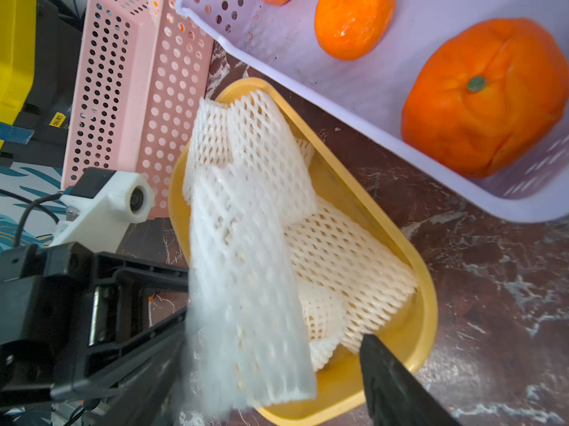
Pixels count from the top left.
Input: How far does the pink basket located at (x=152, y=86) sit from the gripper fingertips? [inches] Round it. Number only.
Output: 12
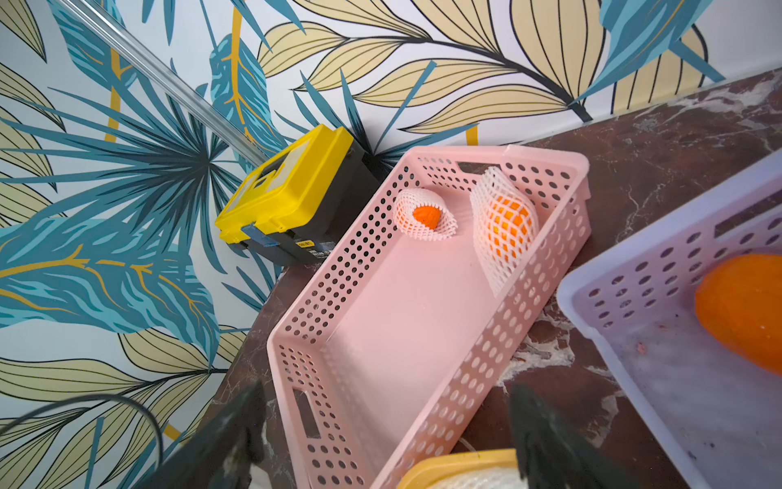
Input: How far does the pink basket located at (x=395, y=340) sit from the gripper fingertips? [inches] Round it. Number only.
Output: 10
